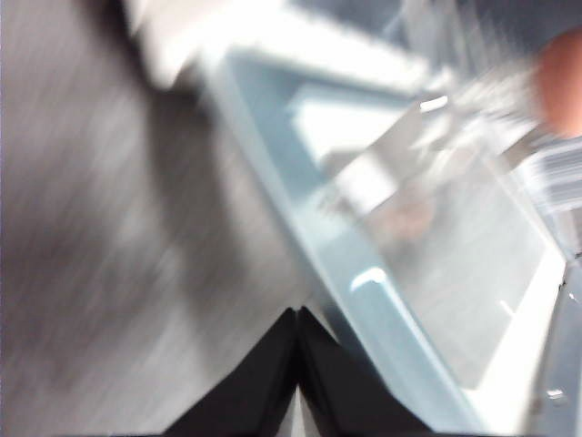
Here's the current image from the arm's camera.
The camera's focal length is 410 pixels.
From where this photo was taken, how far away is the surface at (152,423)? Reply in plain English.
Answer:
About 137 millimetres from the camera.
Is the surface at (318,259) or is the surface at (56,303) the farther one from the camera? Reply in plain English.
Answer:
The surface at (318,259), it's more distant.
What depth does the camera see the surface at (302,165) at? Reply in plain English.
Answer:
It's roughly 165 millimetres from the lens.
